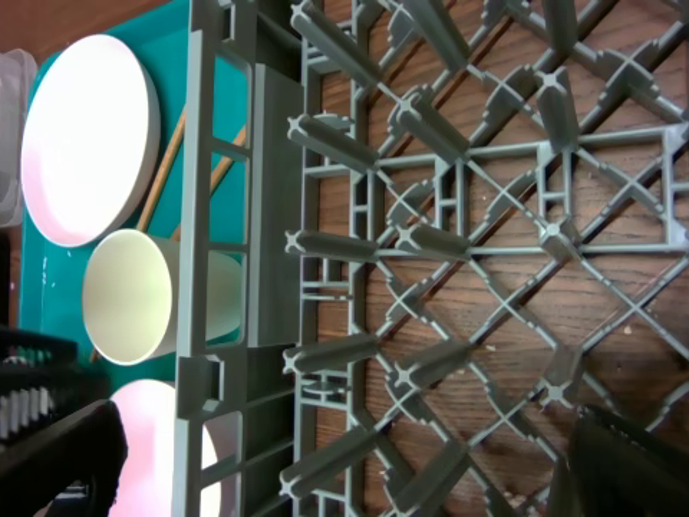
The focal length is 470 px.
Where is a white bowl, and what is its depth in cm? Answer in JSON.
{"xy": [92, 131], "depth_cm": 42.8}
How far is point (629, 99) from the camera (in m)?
0.221
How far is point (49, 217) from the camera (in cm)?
43.1
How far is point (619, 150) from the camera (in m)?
0.221
